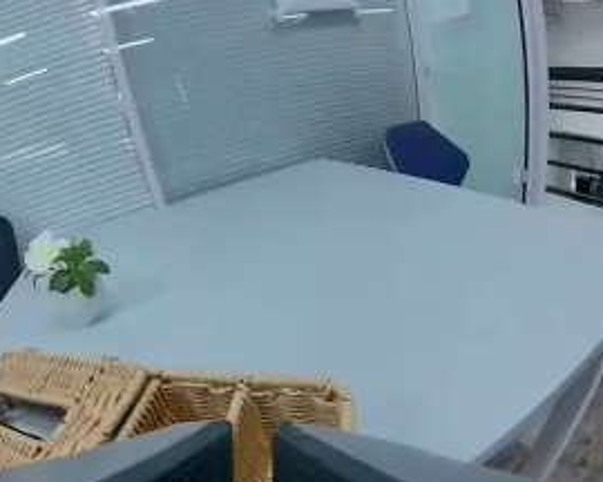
Let me know the depth of the box @ (88, 409).
Answer: 17.2 cm.
What's the z-distance of pixel (123, 45) from the camera?
Answer: 82.3 cm.
Estimate depth: pixel (132, 114).
Answer: 88.2 cm.
From where this photo was taken, how far away is pixel (83, 117)?
Answer: 82.2 cm.
